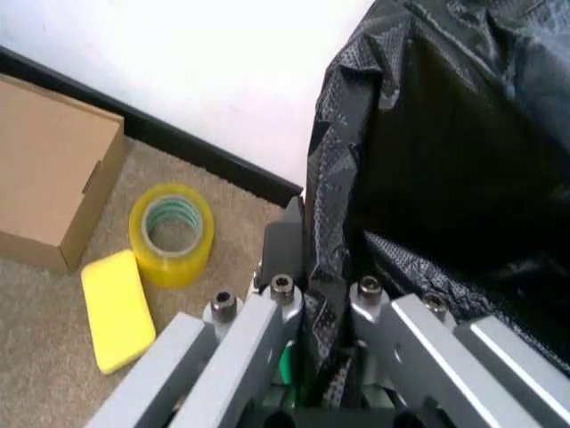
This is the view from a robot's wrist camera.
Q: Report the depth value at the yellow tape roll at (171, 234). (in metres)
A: Roughly 0.468 m from the viewpoint.
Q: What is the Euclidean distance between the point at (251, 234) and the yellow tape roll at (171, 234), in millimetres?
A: About 135 mm.
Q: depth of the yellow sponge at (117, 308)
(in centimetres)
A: 37.3 cm.
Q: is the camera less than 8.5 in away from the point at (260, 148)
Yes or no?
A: No
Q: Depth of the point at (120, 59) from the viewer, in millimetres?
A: Depth: 445 mm.
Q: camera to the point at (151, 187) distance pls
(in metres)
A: I'd estimate 0.498 m.
